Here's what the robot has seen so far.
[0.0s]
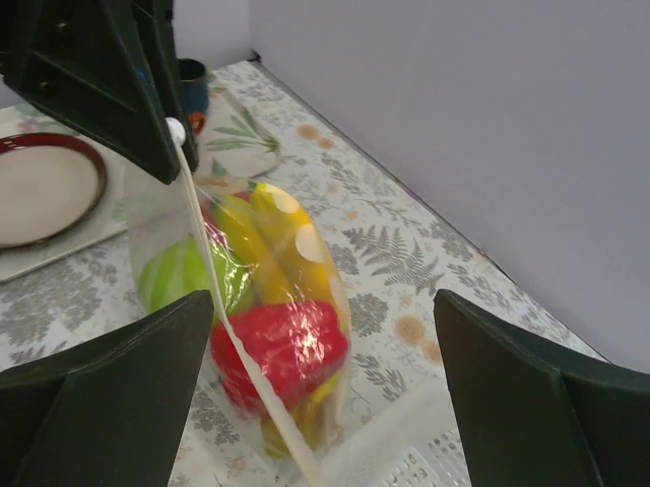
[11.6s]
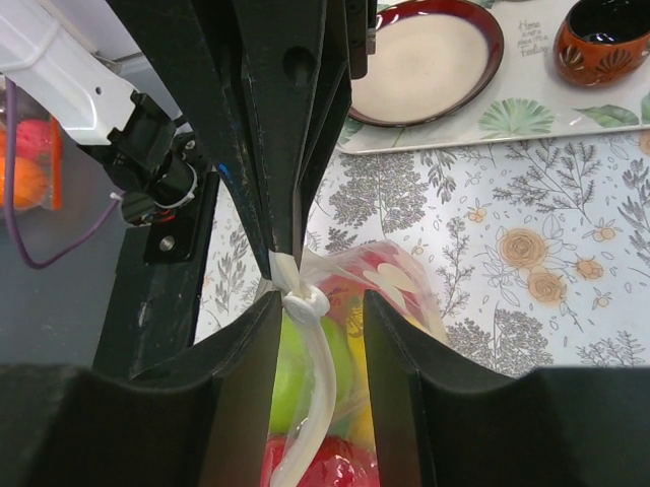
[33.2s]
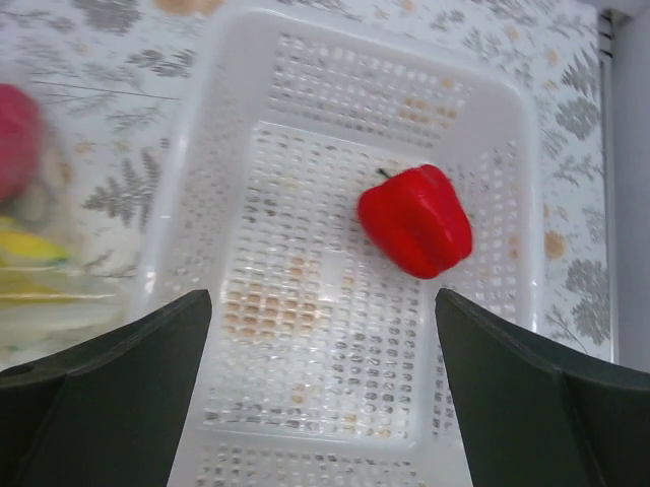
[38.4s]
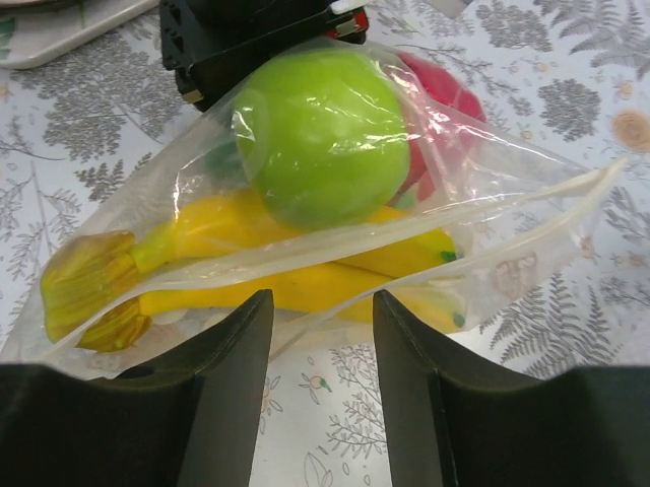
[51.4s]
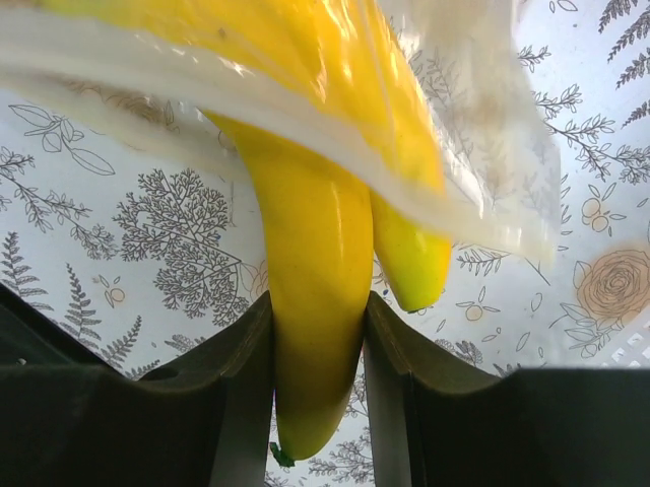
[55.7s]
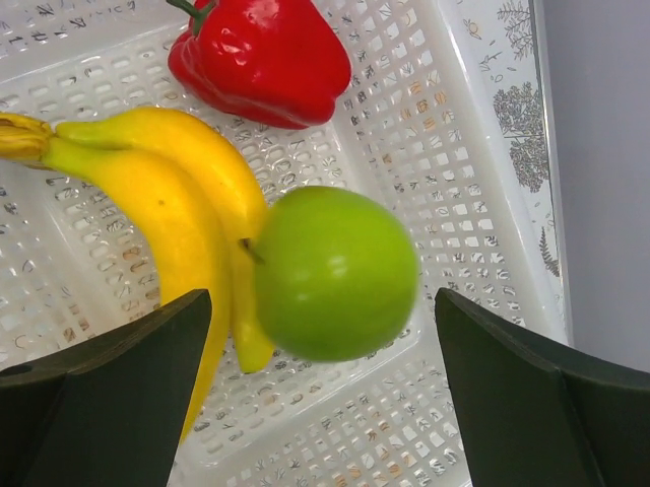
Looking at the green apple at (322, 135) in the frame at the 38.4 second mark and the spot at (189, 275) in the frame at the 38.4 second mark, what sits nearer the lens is the green apple at (322, 135) in the frame at the 38.4 second mark.
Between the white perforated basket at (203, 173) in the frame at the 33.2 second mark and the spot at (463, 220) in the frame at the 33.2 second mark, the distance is 20.1cm.
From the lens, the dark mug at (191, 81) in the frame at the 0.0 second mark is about 60.5cm away.
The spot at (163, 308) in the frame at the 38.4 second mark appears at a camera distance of 20.4cm.
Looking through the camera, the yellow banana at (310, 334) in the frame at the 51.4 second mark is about 12.6cm away.
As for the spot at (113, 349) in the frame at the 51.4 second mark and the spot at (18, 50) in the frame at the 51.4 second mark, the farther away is the spot at (113, 349) in the frame at the 51.4 second mark.
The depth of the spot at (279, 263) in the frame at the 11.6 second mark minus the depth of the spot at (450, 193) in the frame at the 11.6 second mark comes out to -27.3cm.
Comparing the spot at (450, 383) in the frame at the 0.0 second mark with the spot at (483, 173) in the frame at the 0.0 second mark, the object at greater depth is the spot at (483, 173) in the frame at the 0.0 second mark.
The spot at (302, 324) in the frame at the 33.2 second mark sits 34.1cm from the camera.
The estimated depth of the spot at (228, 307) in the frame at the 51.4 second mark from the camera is 20.9cm.
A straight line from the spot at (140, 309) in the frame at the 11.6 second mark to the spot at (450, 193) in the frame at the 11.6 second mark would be 37.3cm long.
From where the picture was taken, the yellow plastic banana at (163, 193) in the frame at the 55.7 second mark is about 19.0cm away.
